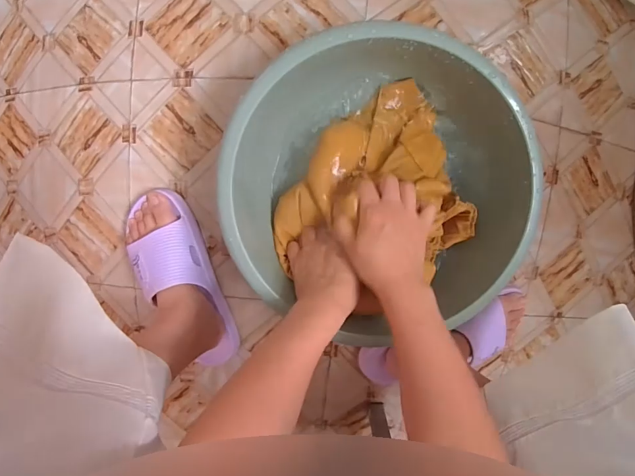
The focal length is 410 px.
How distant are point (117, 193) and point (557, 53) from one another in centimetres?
66.4

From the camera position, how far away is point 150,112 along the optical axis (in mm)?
490

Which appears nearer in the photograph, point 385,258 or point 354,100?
point 385,258

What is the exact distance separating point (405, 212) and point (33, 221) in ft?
1.815

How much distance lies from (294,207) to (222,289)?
17.3 cm

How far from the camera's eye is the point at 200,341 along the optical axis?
0.496 meters

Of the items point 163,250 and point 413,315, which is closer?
point 413,315

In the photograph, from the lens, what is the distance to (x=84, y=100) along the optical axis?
48.1 centimetres

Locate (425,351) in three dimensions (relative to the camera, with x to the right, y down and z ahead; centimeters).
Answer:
(9.6, 10.0, 34.1)

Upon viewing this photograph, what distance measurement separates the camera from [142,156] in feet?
1.660

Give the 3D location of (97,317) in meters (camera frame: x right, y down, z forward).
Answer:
(-0.188, 0.066, 0.306)

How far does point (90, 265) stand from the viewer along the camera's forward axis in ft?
1.819

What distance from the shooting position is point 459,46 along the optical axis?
356 millimetres

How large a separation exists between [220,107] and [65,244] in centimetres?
32.2

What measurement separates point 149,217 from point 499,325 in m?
0.506

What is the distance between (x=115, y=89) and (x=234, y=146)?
0.803 feet

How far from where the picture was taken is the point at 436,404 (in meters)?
0.311

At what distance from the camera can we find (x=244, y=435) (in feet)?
0.959

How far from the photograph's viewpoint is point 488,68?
0.364 metres

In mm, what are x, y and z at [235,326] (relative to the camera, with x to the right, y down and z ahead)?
(-119, 128, 566)
